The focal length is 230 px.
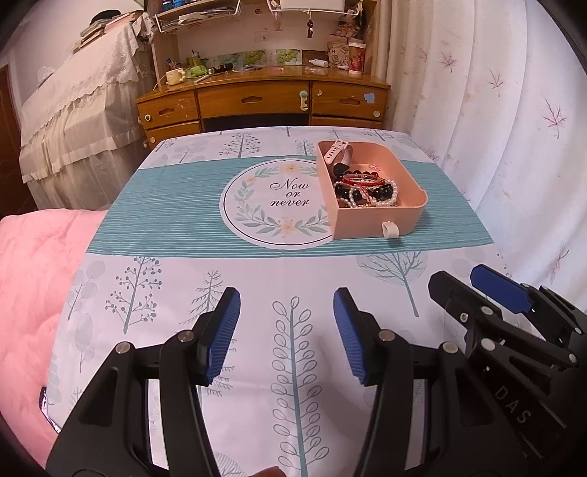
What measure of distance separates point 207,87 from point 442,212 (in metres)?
0.961

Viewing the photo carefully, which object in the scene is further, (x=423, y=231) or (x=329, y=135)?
(x=329, y=135)

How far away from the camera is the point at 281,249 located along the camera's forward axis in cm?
26.1

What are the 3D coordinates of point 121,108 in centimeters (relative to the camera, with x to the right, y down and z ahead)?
(-85.6, -63.1, 79.9)

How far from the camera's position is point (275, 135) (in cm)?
47.6

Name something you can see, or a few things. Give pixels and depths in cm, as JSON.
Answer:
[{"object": "table", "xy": [154, 206], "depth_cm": 32.1}]

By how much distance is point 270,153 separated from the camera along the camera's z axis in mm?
416

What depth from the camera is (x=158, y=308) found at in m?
0.206

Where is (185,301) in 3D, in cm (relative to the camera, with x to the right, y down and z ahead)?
(-10.9, 7.5, 21.4)

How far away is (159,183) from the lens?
36.4 centimetres

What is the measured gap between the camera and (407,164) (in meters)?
0.397

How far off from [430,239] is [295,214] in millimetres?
192

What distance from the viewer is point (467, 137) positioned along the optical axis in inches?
15.80

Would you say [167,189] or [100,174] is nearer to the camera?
[167,189]

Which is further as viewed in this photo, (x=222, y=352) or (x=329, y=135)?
(x=329, y=135)

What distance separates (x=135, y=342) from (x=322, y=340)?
194mm

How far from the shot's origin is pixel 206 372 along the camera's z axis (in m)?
0.064

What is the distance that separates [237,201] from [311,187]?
11.3cm
